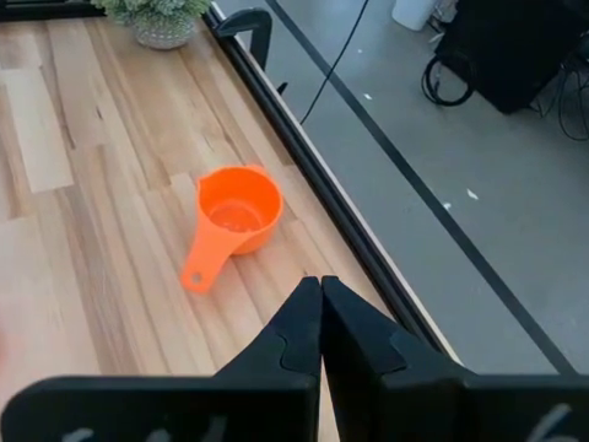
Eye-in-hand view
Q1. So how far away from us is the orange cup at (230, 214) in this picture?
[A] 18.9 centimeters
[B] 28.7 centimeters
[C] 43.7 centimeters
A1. C

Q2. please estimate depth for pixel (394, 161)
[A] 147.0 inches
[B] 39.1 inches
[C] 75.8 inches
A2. C

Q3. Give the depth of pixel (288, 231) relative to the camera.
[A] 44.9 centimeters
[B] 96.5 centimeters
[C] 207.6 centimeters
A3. A

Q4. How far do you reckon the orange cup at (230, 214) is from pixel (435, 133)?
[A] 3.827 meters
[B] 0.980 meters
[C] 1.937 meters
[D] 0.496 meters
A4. C

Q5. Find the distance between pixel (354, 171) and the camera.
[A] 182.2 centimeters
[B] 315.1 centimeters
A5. A

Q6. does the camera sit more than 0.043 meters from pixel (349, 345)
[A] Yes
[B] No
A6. A

